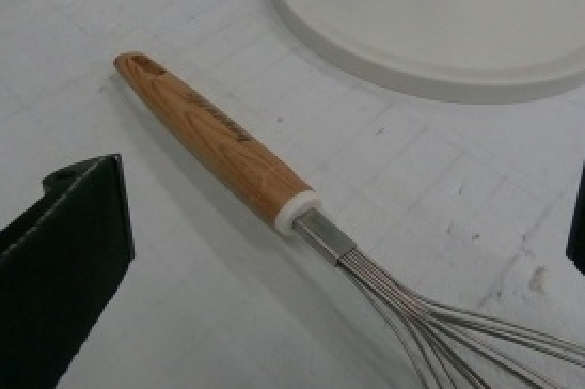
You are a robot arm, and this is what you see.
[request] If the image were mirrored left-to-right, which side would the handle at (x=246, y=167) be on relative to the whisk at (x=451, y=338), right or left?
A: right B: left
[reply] A
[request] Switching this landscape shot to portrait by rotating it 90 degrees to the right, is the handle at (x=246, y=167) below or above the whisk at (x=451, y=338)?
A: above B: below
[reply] A
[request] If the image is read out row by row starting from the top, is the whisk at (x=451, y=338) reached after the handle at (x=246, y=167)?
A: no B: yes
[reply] B
